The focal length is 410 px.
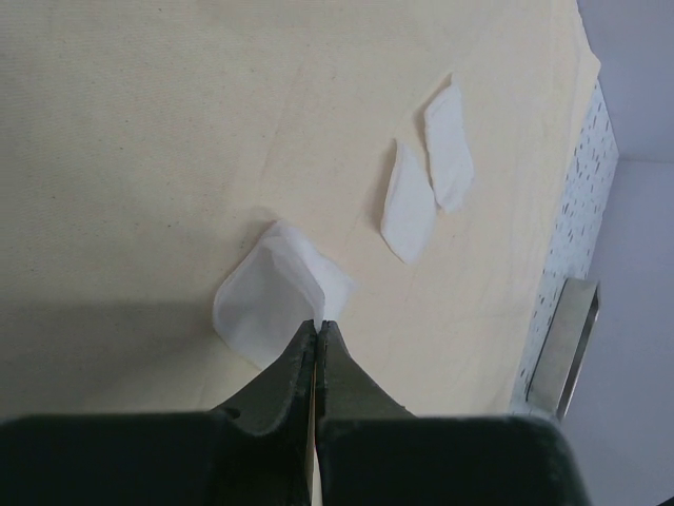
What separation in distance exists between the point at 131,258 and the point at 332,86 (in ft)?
0.336

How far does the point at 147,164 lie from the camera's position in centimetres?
11.9

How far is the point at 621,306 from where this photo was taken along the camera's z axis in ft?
2.803

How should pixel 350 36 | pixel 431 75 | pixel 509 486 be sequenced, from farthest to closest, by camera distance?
pixel 431 75
pixel 350 36
pixel 509 486

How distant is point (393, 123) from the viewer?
0.205m

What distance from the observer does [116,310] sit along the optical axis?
0.398 ft

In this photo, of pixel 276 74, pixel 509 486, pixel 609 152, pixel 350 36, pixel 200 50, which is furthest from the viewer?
pixel 609 152

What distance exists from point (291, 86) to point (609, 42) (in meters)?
0.489

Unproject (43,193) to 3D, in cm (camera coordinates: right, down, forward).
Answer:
(-7.5, -1.6, 10.1)

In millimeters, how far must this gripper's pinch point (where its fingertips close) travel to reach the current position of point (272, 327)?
25

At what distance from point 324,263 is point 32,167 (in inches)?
4.41

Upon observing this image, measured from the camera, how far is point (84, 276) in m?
0.113

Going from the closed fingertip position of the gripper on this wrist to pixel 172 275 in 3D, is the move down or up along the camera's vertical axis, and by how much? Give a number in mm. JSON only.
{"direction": "up", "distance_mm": 18}

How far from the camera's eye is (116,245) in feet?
0.384

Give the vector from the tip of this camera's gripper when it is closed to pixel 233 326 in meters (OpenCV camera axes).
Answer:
(-0.033, 0.001, 0.004)

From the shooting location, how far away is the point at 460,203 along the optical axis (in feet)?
0.927

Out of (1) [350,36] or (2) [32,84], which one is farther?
(1) [350,36]

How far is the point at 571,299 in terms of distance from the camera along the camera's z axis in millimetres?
667

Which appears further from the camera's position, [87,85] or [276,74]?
[276,74]

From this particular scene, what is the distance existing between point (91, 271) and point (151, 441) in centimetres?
9.9

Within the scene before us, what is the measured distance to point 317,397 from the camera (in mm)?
83

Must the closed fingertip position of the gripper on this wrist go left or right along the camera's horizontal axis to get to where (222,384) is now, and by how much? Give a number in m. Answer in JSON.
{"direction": "left", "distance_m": 0.039}

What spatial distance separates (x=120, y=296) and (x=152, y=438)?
0.103 meters

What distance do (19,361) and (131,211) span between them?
0.157 ft

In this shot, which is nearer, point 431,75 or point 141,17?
point 141,17

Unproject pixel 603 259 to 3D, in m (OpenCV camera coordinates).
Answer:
(0.562, 0.007, 0.879)

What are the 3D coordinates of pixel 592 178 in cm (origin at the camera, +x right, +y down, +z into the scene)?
(41.4, -13.0, 67.8)
